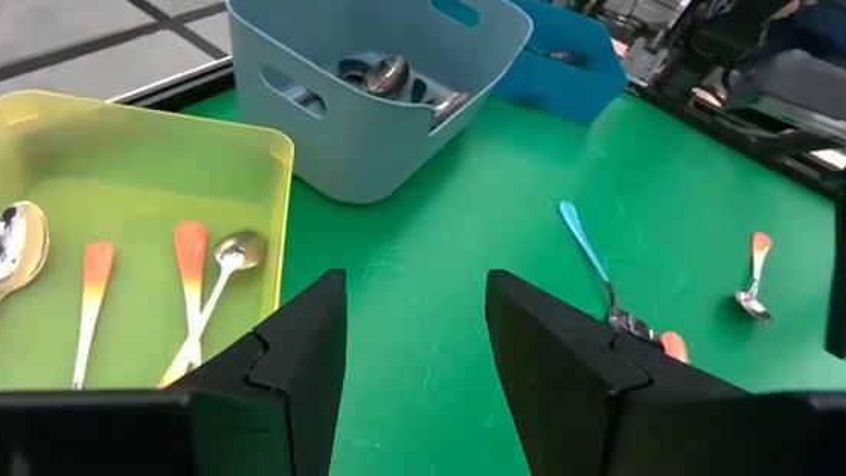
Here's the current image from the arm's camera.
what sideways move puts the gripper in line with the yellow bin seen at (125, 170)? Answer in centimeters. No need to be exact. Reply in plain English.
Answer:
To be in line with the yellow bin seen at (125, 170), the fingertips should slide 19 cm left.
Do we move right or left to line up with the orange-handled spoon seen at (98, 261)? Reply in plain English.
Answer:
The orange-handled spoon seen at (98, 261) lies to the gripper's left.
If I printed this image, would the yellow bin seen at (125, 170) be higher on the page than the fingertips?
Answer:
Yes.
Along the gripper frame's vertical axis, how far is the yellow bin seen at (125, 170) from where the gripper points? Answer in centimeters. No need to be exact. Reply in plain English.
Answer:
The gripper's vertical error to the yellow bin seen at (125, 170), expressed in its own frame, is 4 cm down.
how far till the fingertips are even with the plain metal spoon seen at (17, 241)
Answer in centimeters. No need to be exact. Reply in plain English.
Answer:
The approach-axis offset between the TCP and the plain metal spoon seen at (17, 241) is 17 cm.
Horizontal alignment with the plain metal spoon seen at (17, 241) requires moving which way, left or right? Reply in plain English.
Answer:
The plain metal spoon seen at (17, 241) is positioned to the gripper's left.
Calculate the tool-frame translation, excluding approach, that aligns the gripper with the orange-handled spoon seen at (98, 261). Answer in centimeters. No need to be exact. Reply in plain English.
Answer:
To line the gripper up with the orange-handled spoon seen at (98, 261) in its own frame, it should move 18 cm left and 8 cm down.
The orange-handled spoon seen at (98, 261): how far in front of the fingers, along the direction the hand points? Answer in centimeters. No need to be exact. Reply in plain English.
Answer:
In the gripper's forward direction, the gap from the tips to the orange-handled spoon seen at (98, 261) measures 18 cm.
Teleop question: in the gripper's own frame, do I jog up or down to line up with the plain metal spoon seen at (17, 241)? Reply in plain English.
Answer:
In the end effector's frame, pointing straight at the plain metal spoon seen at (17, 241) requires the gripper to move down.
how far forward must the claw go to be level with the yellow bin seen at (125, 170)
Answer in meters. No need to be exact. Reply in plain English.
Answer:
Ignoring sideways offset, the yellow bin seen at (125, 170) is ahead of the fingertips along the gripper's axis by 0.24 m.
